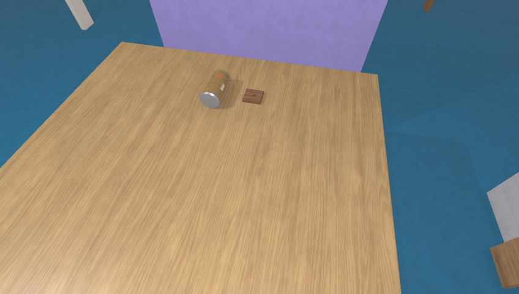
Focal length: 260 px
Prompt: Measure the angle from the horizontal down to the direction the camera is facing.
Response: 53 deg

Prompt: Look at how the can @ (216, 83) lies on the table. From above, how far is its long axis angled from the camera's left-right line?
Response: 76 deg

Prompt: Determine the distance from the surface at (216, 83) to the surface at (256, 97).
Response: 13cm

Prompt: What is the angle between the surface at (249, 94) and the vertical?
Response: 90 deg

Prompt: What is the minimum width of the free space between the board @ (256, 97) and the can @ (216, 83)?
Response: 6cm

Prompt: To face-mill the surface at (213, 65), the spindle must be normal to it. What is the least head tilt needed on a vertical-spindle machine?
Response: 0 deg

